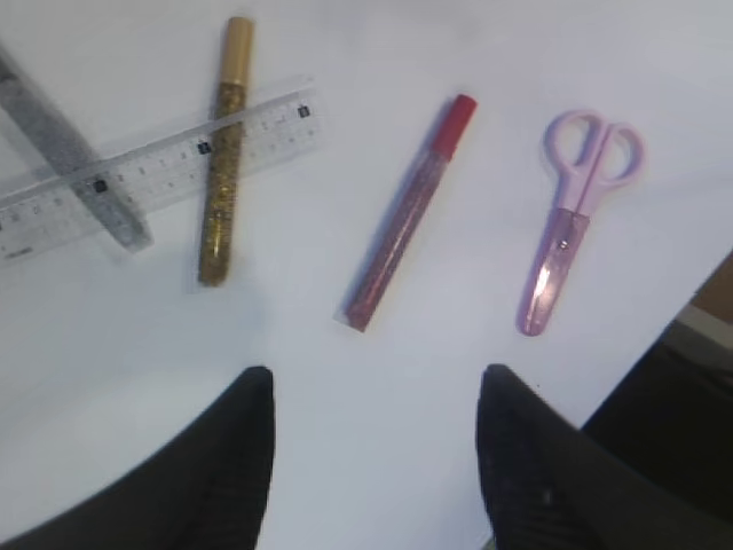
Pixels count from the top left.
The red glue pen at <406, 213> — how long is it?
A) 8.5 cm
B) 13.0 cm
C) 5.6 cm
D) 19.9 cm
B) 13.0 cm
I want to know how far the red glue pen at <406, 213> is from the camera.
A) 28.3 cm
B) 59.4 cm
A) 28.3 cm
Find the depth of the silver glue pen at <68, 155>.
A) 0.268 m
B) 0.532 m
A) 0.268 m
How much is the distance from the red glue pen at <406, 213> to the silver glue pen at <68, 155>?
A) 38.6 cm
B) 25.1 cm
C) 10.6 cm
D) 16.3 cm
D) 16.3 cm
